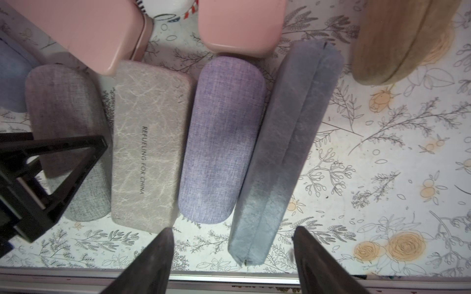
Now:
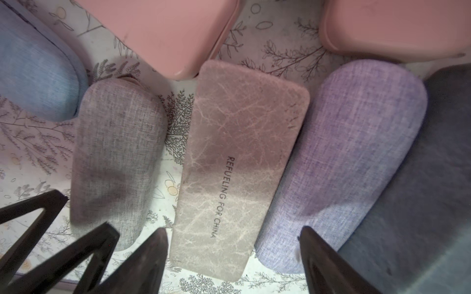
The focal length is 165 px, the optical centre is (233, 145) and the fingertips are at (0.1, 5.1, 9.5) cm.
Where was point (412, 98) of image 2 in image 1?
[250, 78]
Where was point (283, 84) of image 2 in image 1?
[169, 73]
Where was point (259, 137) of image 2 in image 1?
[161, 110]
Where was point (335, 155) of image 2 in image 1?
[208, 119]
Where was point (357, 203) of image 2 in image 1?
[237, 156]
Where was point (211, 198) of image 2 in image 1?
[135, 160]
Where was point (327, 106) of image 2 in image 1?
[199, 86]
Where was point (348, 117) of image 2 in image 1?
[211, 92]
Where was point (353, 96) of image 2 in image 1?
[212, 79]
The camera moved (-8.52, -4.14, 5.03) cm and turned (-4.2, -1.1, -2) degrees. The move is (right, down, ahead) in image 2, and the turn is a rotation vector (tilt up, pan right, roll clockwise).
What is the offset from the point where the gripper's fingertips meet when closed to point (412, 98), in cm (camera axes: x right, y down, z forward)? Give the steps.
Match in image 1: (250, 78)
Lens distortion: small
Without the rotation = (250, 78) rotated by (4.2, 1.1, 2) degrees = (256, 64)
Parallax in x = 256 - 412 = -156 px
Pixels from centre = 256 - 233 = 23 px
Depth = (focal length * move right - pixels from centre * move ahead) / parallax = (165 * (-8.52) - 23 * 5.03) / (-156) = (-1405.8 - 115.69) / (-156) = -1521.49 / (-156) = 9.8 cm
Right of the camera: about 10.7 cm
Down from the camera: about -2.6 cm
Offset = (right, down, depth) - fingertips = (10.7, -2.6, 9.8) - (0.1, 5.1, 9.5) = (10.6, -7.7, 0.3) cm
Would the fingertips close on that exact spot? no
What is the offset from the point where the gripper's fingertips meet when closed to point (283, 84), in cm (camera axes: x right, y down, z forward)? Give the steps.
Match in image 1: (169, 73)
Lens distortion: small
Without the rotation = (169, 73) rotated by (4.2, 1.1, 2) degrees = (173, 56)
Parallax in x = 173 - 283 = -110 px
Pixels from centre = 173 - 233 = -60 px
Depth = (focal length * move right - pixels from centre * move ahead) / parallax = (165 * (-8.52) - (-60) * 5.03) / (-110) = (-1405.8 - (-301.8)) / (-110) = -1104 / (-110) = 10.0 cm
Right of the camera: about 3.1 cm
Down from the camera: about -3.5 cm
Offset = (right, down, depth) - fingertips = (3.1, -3.5, 10.0) - (0.1, 5.1, 9.5) = (3.0, -8.6, 0.5) cm
Would the fingertips close on that exact spot? no
